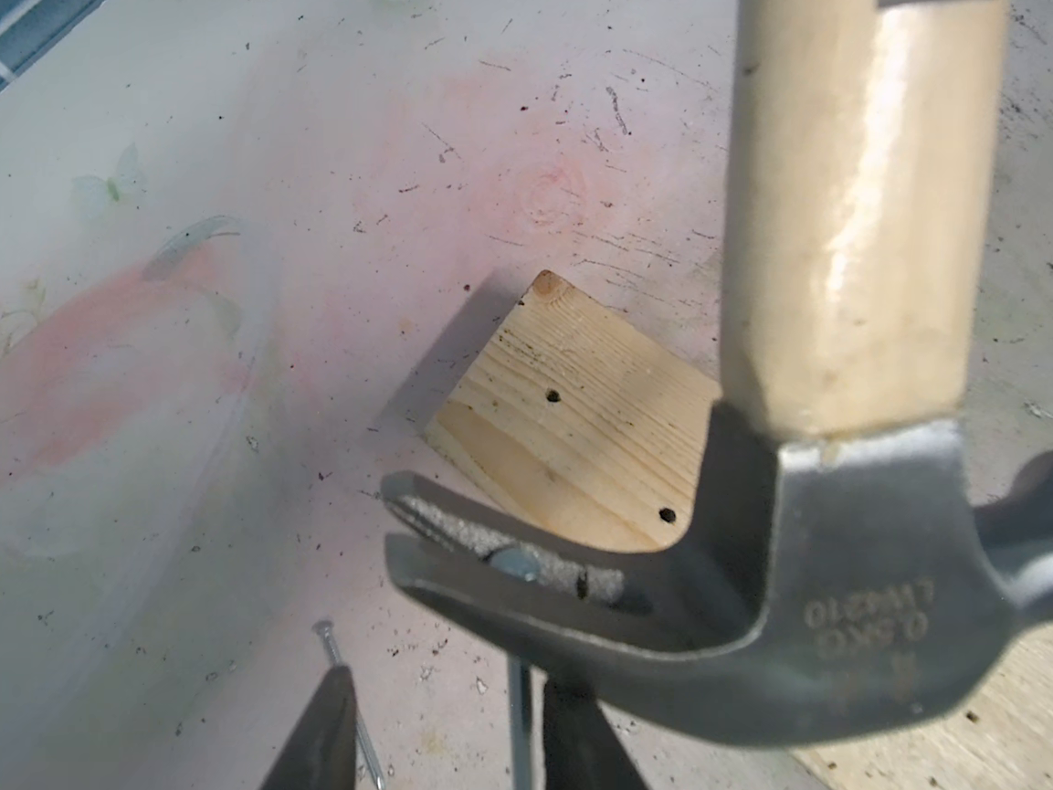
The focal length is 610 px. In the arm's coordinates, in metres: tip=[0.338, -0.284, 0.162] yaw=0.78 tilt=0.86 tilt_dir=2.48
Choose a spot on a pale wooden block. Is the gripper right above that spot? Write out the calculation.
Pale wooden block: at (582, 463)
Spot straight below the gripper: (509, 623)
Error right in the picture ≈ 0.029 m
Error up in the picture ≈ 0.048 m
Picture right, in the arm's axes = (cos(yaw), sin(yaw)) = (cos(0.78), sin(0.78)) = (0.711, 0.703)
Picture up, in the arm's axes = (-sin(yaw), cos(yaw)) = (-0.703, 0.711)
Move = error right · picture right + error up · picture up = 0.029 · (0.711, 0.703) + 0.048 · (-0.703, 0.711) = (-0.013, 0.055) m
Target = tip + move = (0.338, -0.284) + (-0.013, 0.055) = (0.325, -0.229) m
Length of the move = √((-0.013)² + 0.055²) = 0.057 m
Lined up (within 0.02 m)? 0.057 ≥ 0.02, so no
